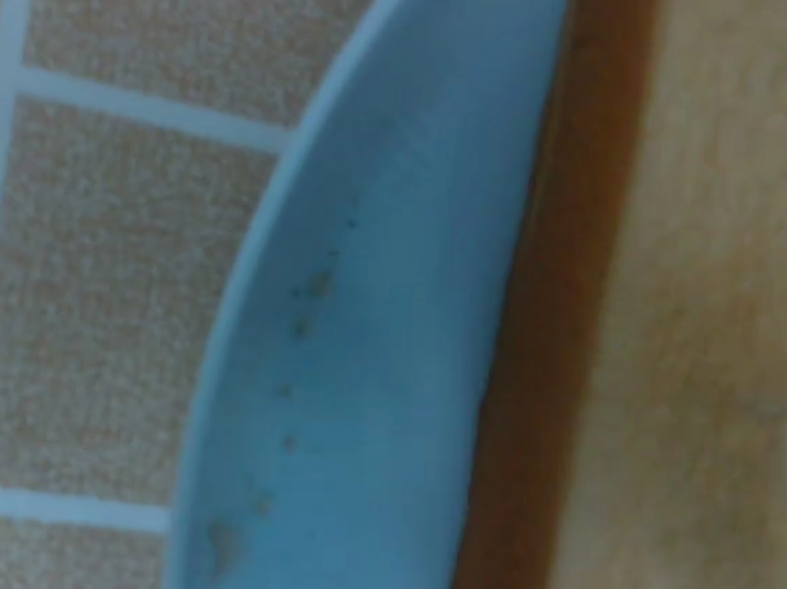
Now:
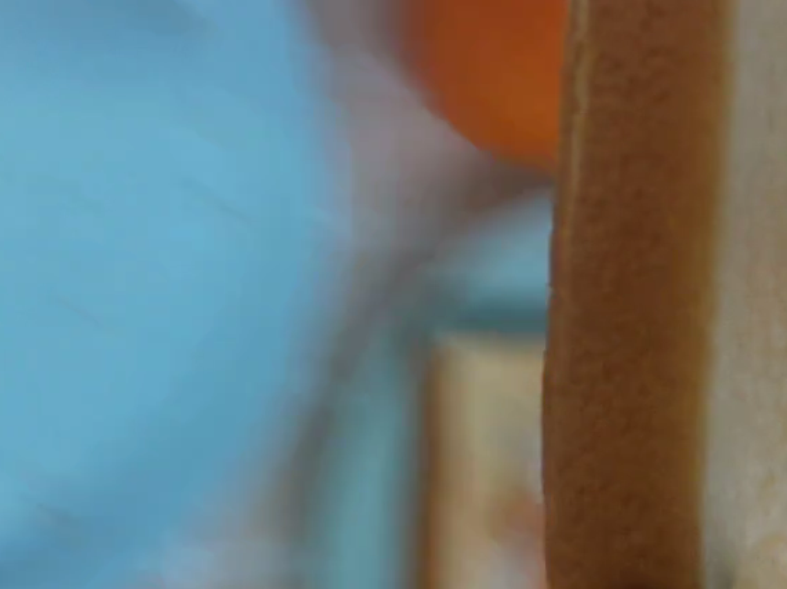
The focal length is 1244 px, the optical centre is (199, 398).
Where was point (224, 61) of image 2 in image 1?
out of view
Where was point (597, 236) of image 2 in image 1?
moved
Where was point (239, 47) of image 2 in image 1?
out of view
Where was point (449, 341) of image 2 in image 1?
out of view
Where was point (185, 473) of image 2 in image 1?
out of view
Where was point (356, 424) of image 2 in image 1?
out of view
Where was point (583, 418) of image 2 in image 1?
moved
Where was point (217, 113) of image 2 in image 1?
out of view
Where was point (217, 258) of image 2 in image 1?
out of view
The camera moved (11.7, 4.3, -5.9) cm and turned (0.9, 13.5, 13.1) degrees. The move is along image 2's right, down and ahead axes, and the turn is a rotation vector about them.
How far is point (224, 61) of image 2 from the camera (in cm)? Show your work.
Same point in image 1: out of view, so can't triangulate
Estimated depth ≈ 26.7 cm
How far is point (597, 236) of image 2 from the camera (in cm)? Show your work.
Same point in image 1: it moved, so can't triangulate
Estimated depth ≈ 10.3 cm
